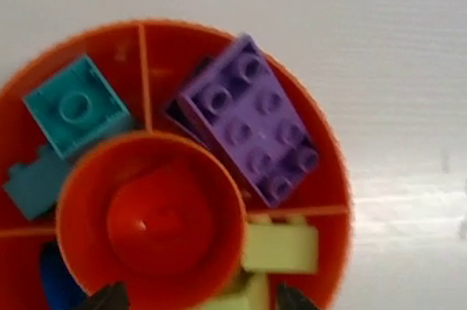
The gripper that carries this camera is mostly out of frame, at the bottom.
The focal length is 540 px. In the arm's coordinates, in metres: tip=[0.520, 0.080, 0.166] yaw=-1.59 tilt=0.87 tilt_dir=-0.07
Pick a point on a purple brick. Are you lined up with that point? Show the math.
Purple brick: at (238, 106)
Spot straight below the gripper: (196, 280)
Gap right in the picture: about 0.015 m
Gap up in the picture: about 0.062 m
Picture right, in the arm's axes = (cos(yaw), sin(yaw)) = (cos(-1.59), sin(-1.59)) = (-0.019, -1.000)
Picture up, in the arm's axes = (-sin(yaw), cos(yaw)) = (1.000, -0.019)
Move = gap right * picture right + gap up * picture up = 0.015 * (-0.019, -1.000) + 0.062 * (1.000, -0.019) = (0.062, -0.016) m
Target = tip + move = (0.520, 0.080) + (0.062, -0.016) = (0.582, 0.064) m
Length of the move = sqrt(0.062^2 + (-0.016)^2) = 0.064 m
Lined up (within 0.02 m)? 0.064 >= 0.02, so no
